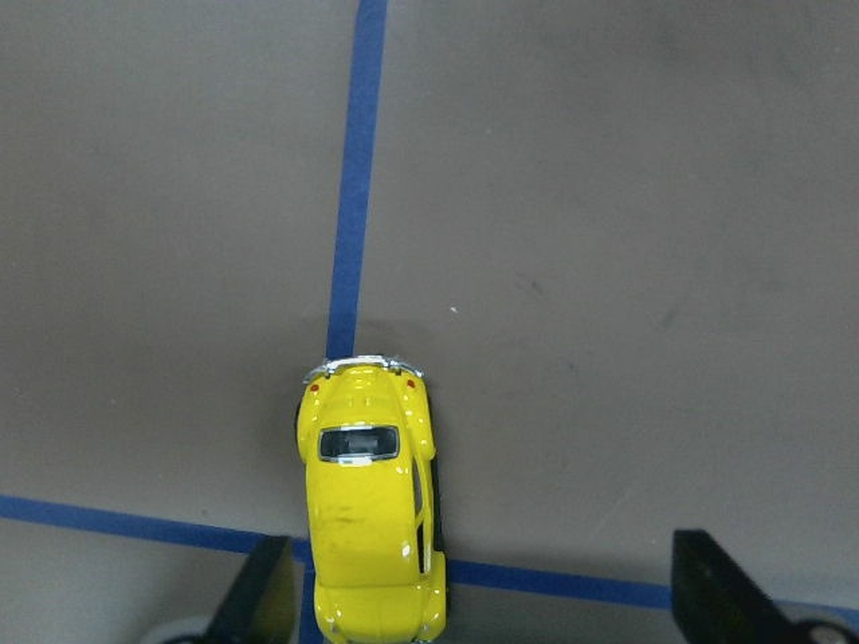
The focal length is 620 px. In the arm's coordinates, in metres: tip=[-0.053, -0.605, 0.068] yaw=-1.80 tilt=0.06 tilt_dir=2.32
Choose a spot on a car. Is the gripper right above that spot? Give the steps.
Car: pixel (363, 419)
Where the gripper would land: (470, 444)
Error right in the picture ≈ -0.035 m
Error up in the picture ≈ 0.019 m
Picture right, in the arm's axes = (cos(yaw), sin(yaw)) = (cos(-1.80), sin(-1.80)) = (-0.227, -0.974)
Picture up, in the arm's axes = (-sin(yaw), cos(yaw)) = (0.974, -0.227)
Move = error right * picture right + error up * picture up = -0.035 * (-0.227, -0.974) + 0.019 * (0.974, -0.227) = (0.026, 0.030) m
Target = tip + move = (-0.053, -0.605) + (0.026, 0.030) = (-0.027, -0.575) m
Length of the move = sqrt(0.026^2 + 0.030^2) = 0.040 m
Lined up (within 0.02 m)? 0.040 >= 0.02, so no
